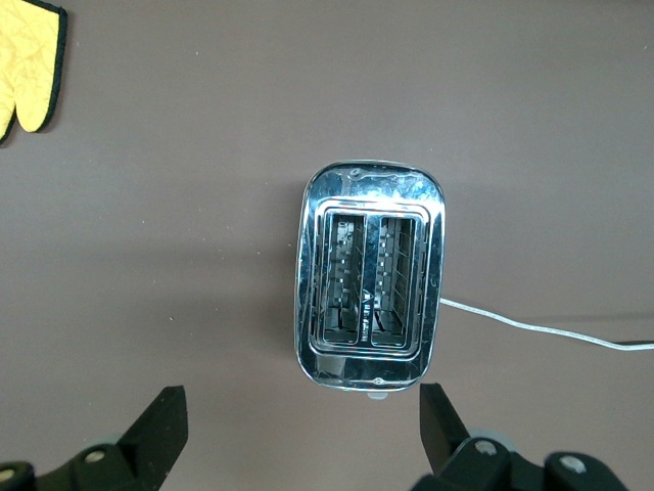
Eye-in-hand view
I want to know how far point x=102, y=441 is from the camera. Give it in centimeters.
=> around 62.9 cm
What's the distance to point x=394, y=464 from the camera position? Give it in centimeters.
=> around 62.6 cm
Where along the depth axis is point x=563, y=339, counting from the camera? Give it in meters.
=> around 0.604 m
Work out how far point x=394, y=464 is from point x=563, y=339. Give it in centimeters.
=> around 32.9 cm
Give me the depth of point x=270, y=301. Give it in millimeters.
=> around 608 mm
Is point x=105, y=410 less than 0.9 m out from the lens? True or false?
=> true
